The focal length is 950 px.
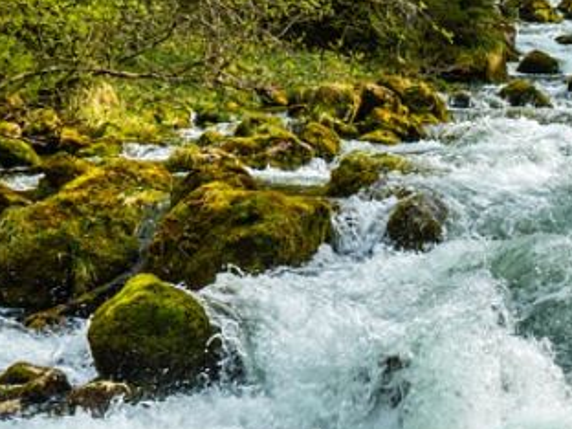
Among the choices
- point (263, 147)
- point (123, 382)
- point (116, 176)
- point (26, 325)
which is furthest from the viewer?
point (263, 147)

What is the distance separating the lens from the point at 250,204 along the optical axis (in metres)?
10.3

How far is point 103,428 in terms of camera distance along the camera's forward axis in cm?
697

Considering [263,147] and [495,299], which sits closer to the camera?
[495,299]

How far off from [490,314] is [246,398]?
231 centimetres

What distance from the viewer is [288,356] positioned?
8.00 meters

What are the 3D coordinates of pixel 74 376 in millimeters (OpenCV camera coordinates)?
(-1585, 1265, 7876)

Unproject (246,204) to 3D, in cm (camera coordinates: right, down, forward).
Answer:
(-37, -11, 1033)

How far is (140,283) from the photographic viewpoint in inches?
326

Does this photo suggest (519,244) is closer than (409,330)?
No

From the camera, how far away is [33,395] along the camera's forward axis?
24.4ft

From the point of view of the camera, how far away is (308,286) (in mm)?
9526

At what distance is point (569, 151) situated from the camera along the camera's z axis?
15937mm

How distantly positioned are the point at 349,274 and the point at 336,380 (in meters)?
2.48

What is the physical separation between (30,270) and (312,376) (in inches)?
140

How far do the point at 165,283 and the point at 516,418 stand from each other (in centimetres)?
375

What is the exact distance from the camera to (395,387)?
730 cm

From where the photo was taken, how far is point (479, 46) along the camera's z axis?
87.9 ft

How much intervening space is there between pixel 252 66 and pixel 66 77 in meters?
2.08

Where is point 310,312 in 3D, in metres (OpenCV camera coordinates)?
(0.25, 0.88, 8.65)

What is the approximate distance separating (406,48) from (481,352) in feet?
62.8

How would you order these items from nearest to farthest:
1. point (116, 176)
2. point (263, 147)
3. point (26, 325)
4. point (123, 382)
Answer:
point (123, 382)
point (26, 325)
point (116, 176)
point (263, 147)

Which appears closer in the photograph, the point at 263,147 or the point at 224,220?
the point at 224,220
